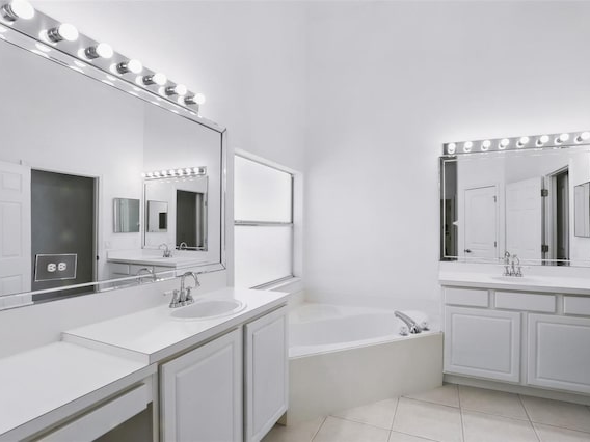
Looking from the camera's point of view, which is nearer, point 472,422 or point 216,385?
point 216,385

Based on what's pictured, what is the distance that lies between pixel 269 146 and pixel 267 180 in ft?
1.37

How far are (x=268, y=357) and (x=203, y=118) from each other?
4.91 feet

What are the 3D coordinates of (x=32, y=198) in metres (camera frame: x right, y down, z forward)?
(-1.00, -0.09, 1.32)

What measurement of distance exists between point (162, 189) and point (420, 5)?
3022mm

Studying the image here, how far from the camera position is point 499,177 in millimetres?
2885

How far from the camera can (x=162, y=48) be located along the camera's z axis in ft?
6.30

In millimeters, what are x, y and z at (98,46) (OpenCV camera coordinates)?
(-865, -772, 1505)

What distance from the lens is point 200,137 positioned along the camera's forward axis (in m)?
2.16

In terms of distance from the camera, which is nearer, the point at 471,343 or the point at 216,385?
the point at 216,385

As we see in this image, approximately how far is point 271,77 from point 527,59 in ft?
7.34

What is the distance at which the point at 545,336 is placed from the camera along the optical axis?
227 centimetres

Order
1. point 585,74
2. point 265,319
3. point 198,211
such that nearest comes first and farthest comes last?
point 265,319 < point 198,211 < point 585,74

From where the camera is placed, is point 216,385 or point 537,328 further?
point 537,328

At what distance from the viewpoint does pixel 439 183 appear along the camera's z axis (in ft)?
9.98

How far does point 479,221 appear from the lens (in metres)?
2.93

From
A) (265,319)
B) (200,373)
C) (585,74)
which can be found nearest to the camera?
(200,373)

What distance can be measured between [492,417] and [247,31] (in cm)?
331

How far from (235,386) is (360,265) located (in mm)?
2108

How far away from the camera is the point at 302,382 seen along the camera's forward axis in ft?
7.05

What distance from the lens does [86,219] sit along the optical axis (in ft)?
4.93

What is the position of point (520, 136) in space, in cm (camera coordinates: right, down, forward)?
(198, -74, 281)

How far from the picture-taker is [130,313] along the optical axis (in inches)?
65.7
